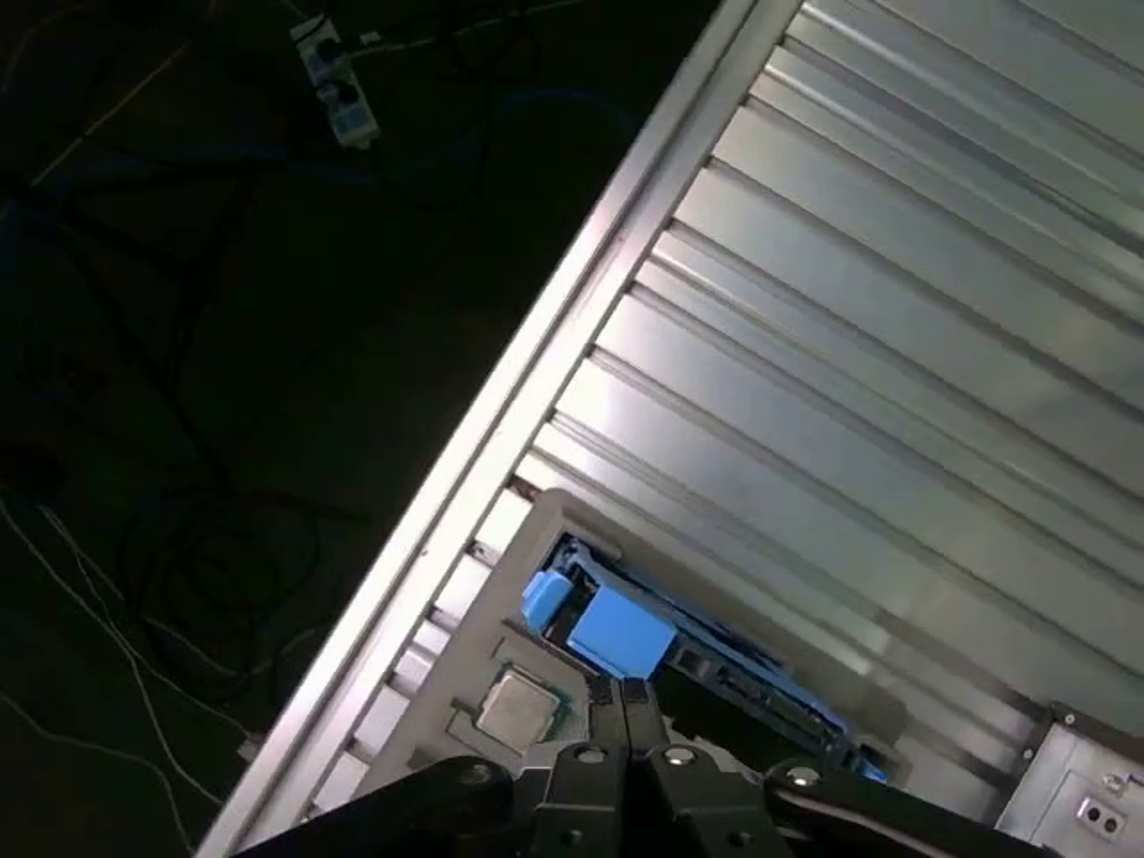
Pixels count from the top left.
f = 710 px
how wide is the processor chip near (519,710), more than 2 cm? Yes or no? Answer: Yes
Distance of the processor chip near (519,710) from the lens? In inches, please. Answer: Around 13.5 in
